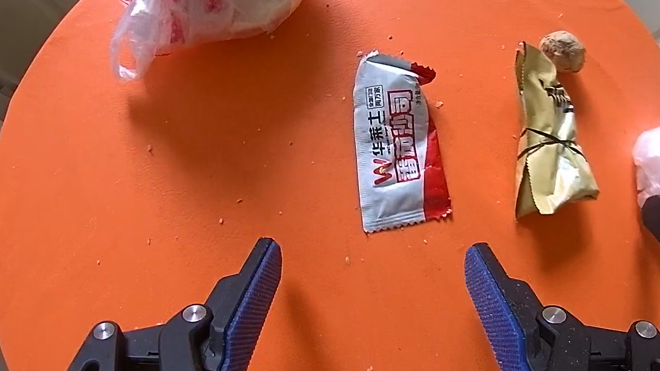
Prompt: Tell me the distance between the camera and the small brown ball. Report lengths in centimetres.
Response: 16 cm

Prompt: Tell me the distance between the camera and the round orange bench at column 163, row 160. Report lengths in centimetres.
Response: 15 cm

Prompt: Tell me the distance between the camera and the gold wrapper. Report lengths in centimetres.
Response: 15 cm

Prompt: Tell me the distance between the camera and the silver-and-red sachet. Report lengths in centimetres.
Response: 16 cm

